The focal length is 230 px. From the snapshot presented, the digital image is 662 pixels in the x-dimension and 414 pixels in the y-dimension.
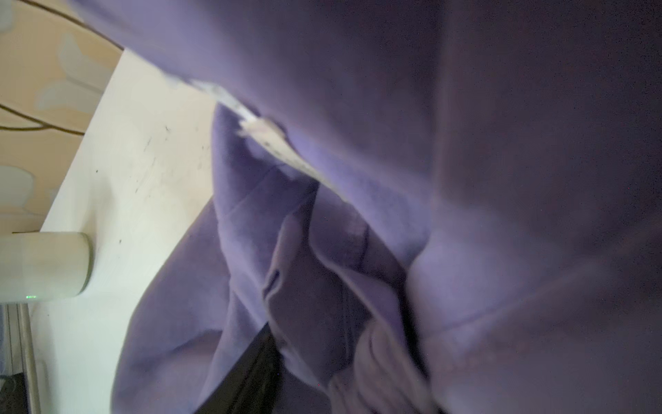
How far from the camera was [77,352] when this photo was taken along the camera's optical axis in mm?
232

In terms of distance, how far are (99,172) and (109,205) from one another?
0.054 metres

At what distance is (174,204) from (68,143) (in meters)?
0.331

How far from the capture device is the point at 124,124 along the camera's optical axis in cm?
25.6

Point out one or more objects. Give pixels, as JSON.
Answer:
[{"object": "white label", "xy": [264, 136]}]

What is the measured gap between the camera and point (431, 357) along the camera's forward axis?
6.3 cm

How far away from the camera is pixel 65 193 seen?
0.305 m

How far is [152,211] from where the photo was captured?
20.7 cm

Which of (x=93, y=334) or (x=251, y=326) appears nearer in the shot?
(x=251, y=326)

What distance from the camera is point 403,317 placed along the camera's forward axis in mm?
75

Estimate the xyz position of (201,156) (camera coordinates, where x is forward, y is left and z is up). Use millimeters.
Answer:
(186, 110, 34)

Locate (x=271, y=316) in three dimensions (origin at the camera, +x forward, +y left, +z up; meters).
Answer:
(0.076, 0.022, -0.035)

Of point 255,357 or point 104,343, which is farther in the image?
point 104,343

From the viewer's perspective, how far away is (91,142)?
288mm

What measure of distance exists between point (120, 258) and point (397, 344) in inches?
10.70

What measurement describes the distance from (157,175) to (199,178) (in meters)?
0.062

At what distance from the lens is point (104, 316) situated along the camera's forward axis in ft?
0.719

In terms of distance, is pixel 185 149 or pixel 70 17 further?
pixel 70 17
